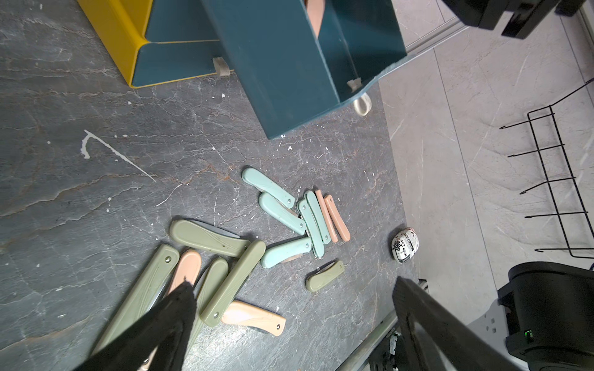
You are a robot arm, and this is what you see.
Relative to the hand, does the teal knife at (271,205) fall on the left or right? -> left
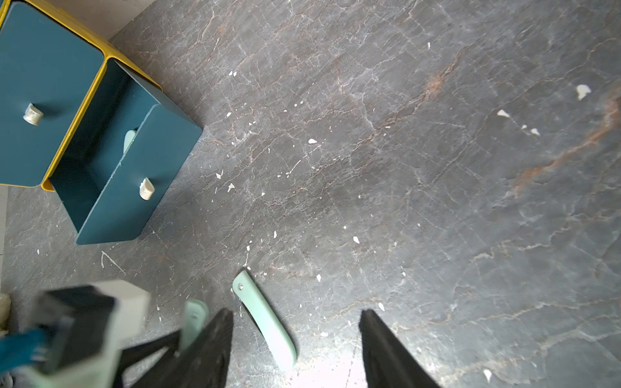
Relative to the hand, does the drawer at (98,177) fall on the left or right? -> left
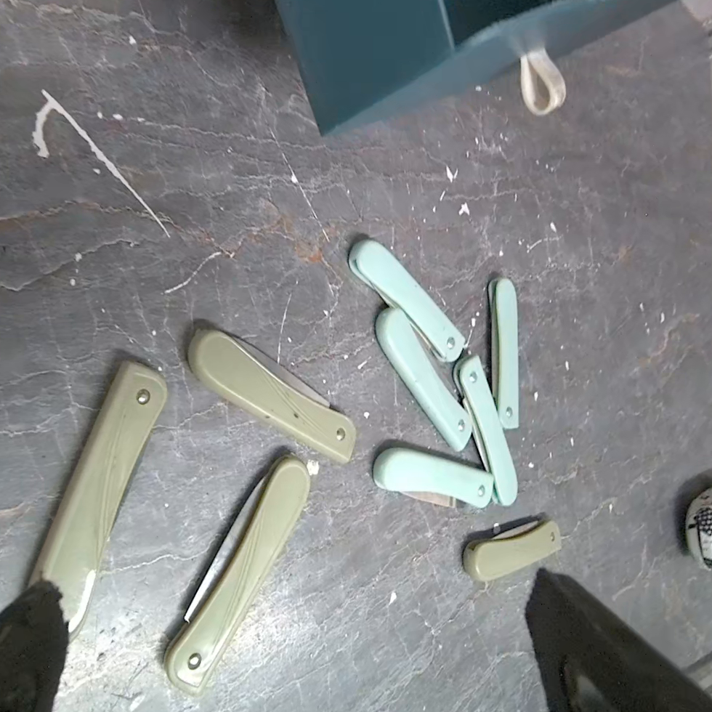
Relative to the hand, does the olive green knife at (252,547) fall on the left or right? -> left
